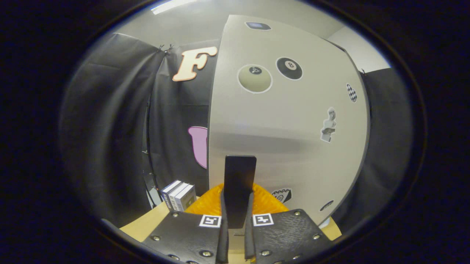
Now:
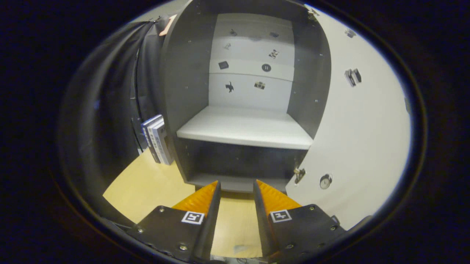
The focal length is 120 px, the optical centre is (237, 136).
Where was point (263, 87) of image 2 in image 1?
hidden
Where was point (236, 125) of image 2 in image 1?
hidden
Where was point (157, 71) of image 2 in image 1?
[173, 130]
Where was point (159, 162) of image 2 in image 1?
hidden
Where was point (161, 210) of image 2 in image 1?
on the gripper
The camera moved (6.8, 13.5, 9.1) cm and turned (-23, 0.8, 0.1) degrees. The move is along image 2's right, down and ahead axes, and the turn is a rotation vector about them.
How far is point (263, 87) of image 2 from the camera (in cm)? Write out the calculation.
Same point in image 1: hidden, so can't triangulate
Depth ≈ 43.4 cm
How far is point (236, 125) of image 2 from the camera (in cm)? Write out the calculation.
Same point in image 1: hidden, so can't triangulate
Depth ≈ 30.6 cm
